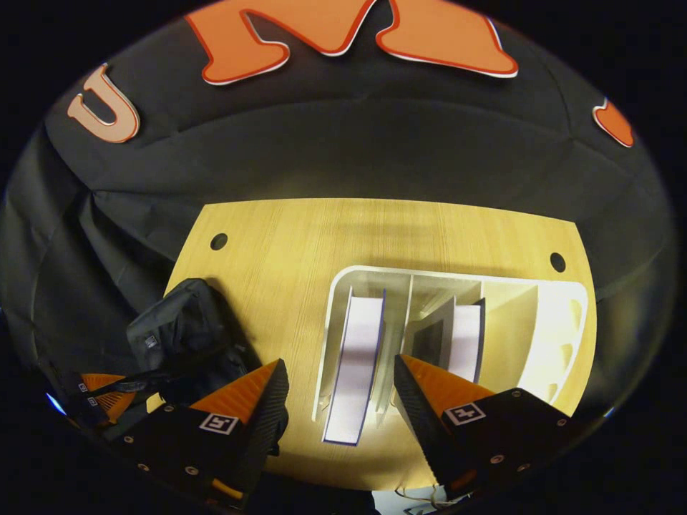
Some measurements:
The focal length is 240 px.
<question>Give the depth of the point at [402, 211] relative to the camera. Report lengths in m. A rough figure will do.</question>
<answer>The camera is 0.48 metres from the point at [402, 211].</answer>
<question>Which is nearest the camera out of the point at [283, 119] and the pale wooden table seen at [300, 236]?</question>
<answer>It's the point at [283, 119].</answer>
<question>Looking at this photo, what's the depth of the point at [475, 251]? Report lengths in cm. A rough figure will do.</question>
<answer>41 centimetres.</answer>
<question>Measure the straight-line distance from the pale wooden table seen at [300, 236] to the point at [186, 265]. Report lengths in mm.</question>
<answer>Looks like 332 millimetres.</answer>
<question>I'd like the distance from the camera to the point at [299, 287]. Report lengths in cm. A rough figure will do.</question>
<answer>44 centimetres or so.</answer>
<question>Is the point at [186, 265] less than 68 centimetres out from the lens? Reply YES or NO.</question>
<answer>YES</answer>
